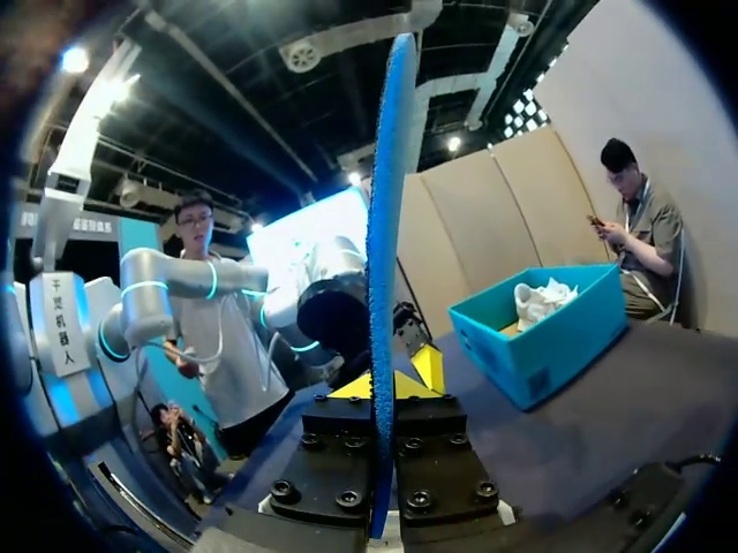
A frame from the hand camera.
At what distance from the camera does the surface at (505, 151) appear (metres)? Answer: 2.02
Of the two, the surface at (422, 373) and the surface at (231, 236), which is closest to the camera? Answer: surface at (422, 373)
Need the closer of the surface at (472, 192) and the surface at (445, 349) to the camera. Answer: surface at (445, 349)
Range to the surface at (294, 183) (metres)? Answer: 5.10
